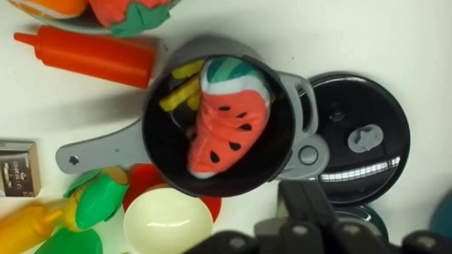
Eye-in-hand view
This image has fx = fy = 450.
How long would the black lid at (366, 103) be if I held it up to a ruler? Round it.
roughly 11 cm
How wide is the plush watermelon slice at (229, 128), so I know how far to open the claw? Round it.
roughly 6 cm
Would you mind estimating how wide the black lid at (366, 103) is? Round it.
roughly 8 cm
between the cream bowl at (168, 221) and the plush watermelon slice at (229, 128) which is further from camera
the cream bowl
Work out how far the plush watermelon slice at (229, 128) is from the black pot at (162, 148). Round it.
roughly 6 cm
